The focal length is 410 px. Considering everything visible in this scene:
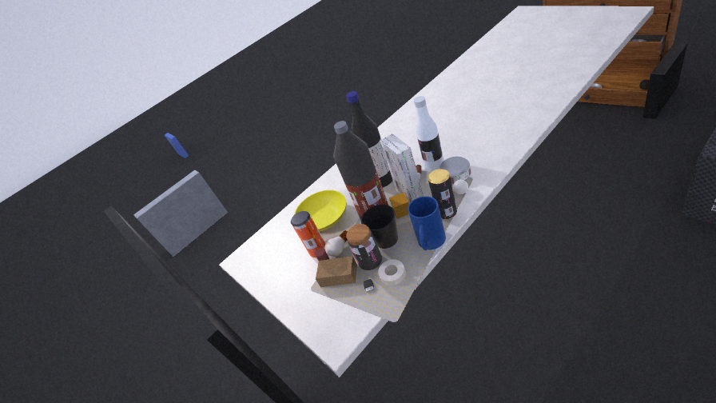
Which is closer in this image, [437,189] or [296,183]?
[437,189]

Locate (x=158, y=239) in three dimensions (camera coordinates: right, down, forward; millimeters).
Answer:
(-1224, 233, 2513)

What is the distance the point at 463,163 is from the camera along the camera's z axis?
45.08 inches

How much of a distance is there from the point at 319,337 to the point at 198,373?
1.300m

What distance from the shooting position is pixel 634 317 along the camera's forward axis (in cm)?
152.3

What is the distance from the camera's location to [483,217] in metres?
2.084

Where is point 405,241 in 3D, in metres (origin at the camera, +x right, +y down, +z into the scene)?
(0.122, 0.103, 1.049)

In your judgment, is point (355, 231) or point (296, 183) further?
point (296, 183)

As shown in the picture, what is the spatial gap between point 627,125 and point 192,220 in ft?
8.596

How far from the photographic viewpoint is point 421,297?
1.855 meters

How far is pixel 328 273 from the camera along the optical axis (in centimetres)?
100.2

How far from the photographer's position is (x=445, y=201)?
3.322 ft

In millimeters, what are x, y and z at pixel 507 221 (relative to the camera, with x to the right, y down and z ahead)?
(740, 97, 2020)

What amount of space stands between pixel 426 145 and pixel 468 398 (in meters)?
0.964

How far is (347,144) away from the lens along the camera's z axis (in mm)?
958

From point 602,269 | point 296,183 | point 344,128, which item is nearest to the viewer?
point 344,128

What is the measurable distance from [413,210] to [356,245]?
166mm

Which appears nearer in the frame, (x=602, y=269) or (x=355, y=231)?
(x=355, y=231)

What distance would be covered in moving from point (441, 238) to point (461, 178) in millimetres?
223

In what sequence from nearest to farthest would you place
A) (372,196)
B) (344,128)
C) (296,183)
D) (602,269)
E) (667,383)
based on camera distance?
(344,128) → (372,196) → (667,383) → (602,269) → (296,183)

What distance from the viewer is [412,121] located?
144.1 cm

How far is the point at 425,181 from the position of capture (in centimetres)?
119.3

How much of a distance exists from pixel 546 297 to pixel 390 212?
101.0 cm
